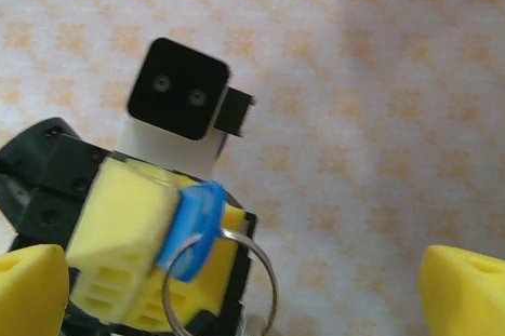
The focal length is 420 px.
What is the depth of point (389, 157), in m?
0.676
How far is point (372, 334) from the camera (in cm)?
67.5
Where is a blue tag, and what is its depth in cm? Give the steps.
Position in the image: (200, 207)
Edges: (176, 278), (210, 182)
Apparent size = sqrt((210 - 176)**2 + (278 - 182)**2) = 102 px
Physical size ~ 2.1 cm
Distance = focal length * physical size / apparent size = 420 * 2.1 / 102 = 8.6 cm
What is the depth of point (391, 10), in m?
0.677
